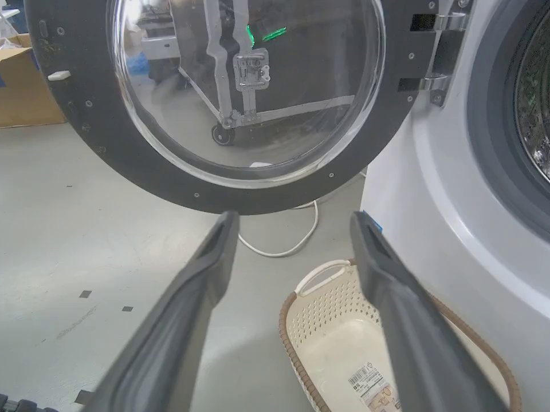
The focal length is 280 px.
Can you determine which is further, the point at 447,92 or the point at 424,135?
the point at 424,135

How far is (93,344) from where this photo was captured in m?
0.562

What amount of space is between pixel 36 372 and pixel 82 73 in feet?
1.847

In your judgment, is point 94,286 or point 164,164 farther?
point 94,286

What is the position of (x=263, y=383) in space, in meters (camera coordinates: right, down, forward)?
(-0.020, 0.310, 0.486)

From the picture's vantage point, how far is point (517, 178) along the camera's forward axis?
335 mm

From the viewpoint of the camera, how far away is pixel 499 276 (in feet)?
1.172

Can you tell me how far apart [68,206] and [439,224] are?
1058 mm

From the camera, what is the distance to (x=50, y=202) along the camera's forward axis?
951mm

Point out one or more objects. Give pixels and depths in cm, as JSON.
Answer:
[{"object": "cream perforated plastic basket", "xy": [317, 304], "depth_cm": 49.9}, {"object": "barcode label", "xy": [365, 380], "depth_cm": 47.4}]

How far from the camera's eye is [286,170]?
0.348m

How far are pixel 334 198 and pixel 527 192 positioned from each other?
0.579 metres

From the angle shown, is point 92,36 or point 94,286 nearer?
point 92,36

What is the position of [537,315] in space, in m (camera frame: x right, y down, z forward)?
(0.319, 0.134, 0.315)

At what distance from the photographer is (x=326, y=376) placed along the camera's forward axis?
0.482 meters

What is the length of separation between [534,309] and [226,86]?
1.490ft

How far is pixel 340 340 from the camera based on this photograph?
532 millimetres

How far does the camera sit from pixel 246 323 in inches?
22.73
